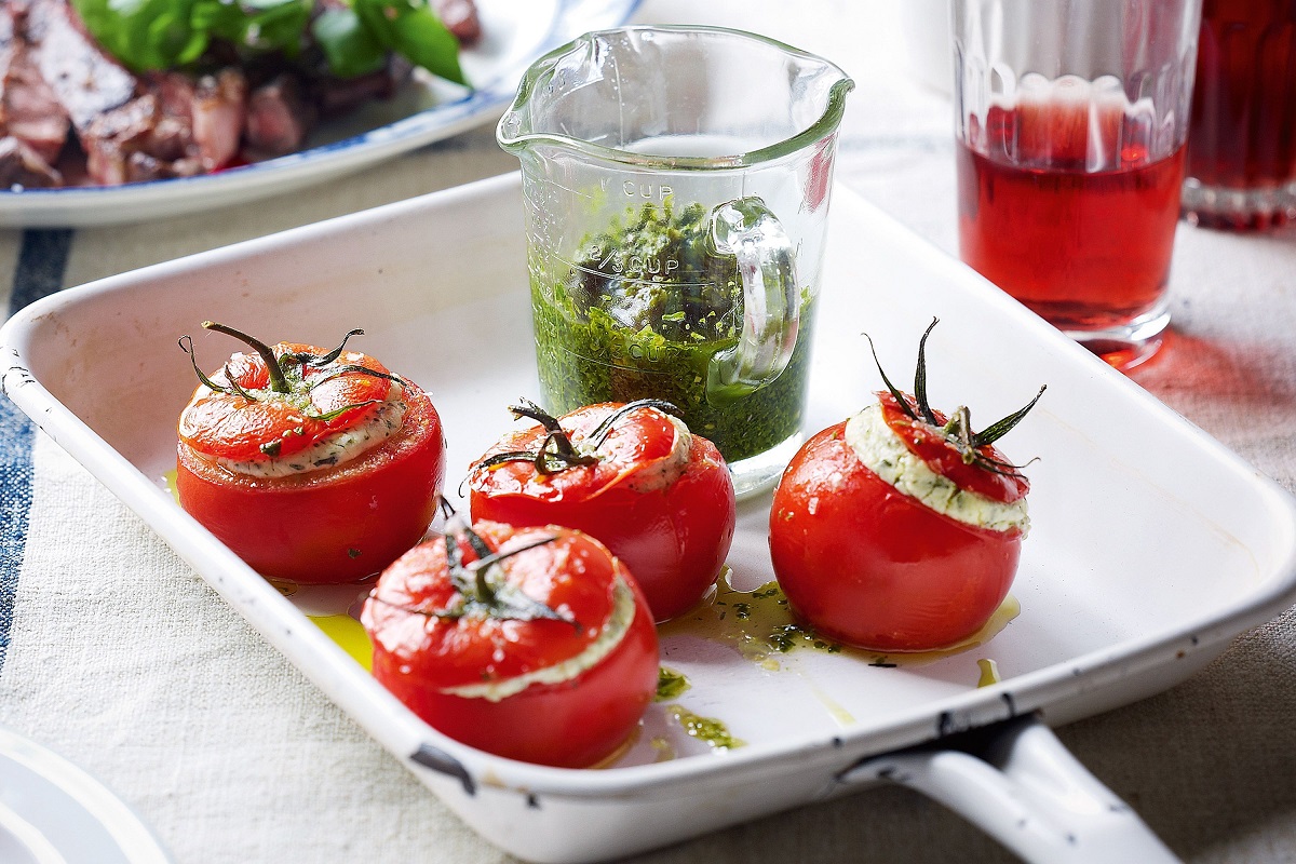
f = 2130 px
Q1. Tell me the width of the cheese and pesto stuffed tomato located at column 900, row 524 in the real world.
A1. About 2.3 inches across.

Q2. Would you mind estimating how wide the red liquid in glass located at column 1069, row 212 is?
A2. About 3.0 inches across.

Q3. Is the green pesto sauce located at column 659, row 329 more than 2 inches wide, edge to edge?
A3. yes

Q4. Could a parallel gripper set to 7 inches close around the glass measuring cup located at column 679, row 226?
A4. yes

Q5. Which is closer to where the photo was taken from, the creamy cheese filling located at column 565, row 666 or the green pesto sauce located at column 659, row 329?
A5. That's the creamy cheese filling.

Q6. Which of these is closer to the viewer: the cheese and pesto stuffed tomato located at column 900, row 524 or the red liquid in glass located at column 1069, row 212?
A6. The cheese and pesto stuffed tomato is the nearer one.

